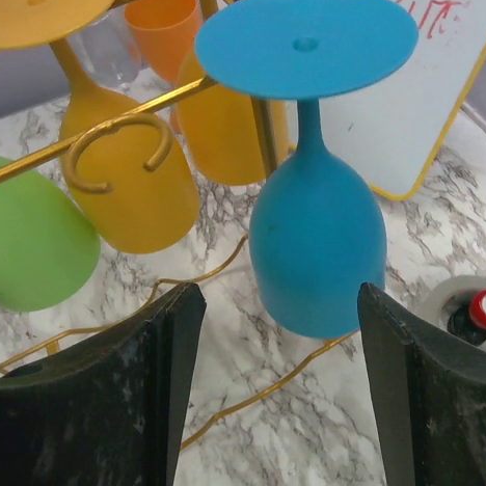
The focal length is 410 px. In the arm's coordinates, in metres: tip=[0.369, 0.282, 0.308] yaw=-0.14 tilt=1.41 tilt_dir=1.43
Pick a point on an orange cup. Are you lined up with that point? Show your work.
Orange cup: pixel (173, 31)
Where the gripper would land if it went straight down: (290, 412)
Offset right in the image ≈ -0.122 m
Offset up in the image ≈ 0.358 m
Image right, in the arm's axes = (cos(yaw), sin(yaw)) = (cos(-0.14), sin(-0.14)) = (0.990, -0.140)
Image up, in the arm's axes = (-sin(yaw), cos(yaw)) = (0.140, 0.990)
Move = offset right * image right + offset up * image up = -0.122 * (0.990, -0.140) + 0.358 * (0.140, 0.990) = (-0.071, 0.371) m
Goal = tip + move = (0.369, 0.282) + (-0.071, 0.371) = (0.298, 0.653) m
Length of the move = sqrt((-0.071)^2 + 0.371^2) = 0.378 m
Lined up (within 0.02 m)? 0.378 >= 0.02, so no
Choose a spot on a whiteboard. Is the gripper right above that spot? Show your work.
Whiteboard: pixel (386, 128)
Where the gripper would land if it went straight down: (290, 412)
Offset right in the image ≈ 0.112 m
Offset up in the image ≈ 0.287 m
Image right, in the arm's axes = (cos(yaw), sin(yaw)) = (cos(-0.14), sin(-0.14)) = (0.990, -0.140)
Image up, in the arm's axes = (-sin(yaw), cos(yaw)) = (0.140, 0.990)
Move = offset right * image right + offset up * image up = 0.112 * (0.990, -0.140) + 0.287 * (0.140, 0.990) = (0.151, 0.268) m
Goal = tip + move = (0.369, 0.282) + (0.151, 0.268) = (0.520, 0.550) m
Length of the move = sqrt(0.151^2 + 0.268^2) = 0.308 m
Lined up (within 0.02 m)? 0.308 >= 0.02, so no
